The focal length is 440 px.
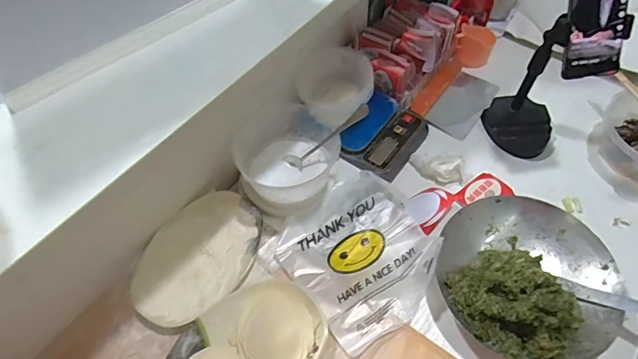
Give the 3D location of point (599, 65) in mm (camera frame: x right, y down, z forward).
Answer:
(344, -140, 537)

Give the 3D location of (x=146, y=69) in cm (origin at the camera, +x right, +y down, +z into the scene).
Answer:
(-17.2, -10.9, 43.4)

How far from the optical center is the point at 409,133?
0.712 metres

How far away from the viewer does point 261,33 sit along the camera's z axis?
0.466 m

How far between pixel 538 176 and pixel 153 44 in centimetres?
57.8

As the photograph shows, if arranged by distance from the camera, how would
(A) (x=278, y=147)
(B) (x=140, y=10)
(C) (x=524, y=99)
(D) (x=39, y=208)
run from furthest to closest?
(C) (x=524, y=99) → (A) (x=278, y=147) → (B) (x=140, y=10) → (D) (x=39, y=208)

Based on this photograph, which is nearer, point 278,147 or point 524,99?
point 278,147

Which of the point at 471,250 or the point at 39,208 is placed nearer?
the point at 39,208

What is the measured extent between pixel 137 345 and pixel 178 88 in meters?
0.332

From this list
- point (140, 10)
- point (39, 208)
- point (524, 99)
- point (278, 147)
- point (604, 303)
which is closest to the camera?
point (39, 208)

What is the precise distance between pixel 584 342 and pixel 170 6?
0.608 m

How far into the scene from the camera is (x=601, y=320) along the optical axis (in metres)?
0.528

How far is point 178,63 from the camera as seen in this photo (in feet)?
1.431

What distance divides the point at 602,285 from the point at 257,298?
434 millimetres

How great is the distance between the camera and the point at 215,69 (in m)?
0.436

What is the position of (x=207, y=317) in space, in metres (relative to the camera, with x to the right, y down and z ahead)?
(-0.138, 0.170, 0.538)

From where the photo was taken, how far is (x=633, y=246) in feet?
2.043

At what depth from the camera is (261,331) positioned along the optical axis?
1.696 feet

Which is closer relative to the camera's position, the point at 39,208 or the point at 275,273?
the point at 39,208

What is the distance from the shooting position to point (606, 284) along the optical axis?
0.550 meters

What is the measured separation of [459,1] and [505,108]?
0.813ft

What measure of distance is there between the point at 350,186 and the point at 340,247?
94mm

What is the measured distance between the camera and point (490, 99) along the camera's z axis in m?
0.785
